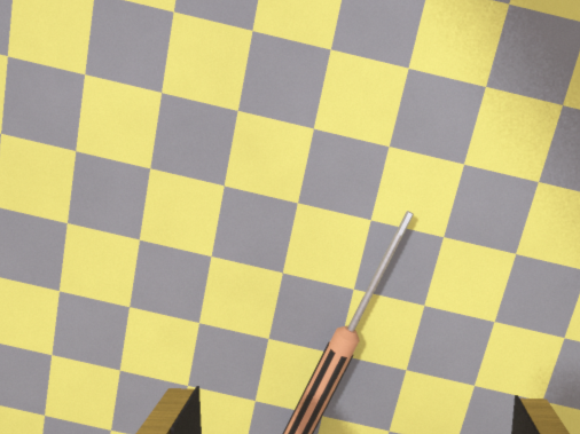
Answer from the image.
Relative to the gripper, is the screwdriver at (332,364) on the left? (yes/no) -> yes
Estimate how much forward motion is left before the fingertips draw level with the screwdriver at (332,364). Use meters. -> 0.063 meters
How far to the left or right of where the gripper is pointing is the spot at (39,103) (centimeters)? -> left 12.8 centimeters
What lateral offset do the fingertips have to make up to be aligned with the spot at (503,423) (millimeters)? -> right 66 millimeters
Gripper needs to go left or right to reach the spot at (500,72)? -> right
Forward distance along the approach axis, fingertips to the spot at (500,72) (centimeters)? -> 7.3 centimeters
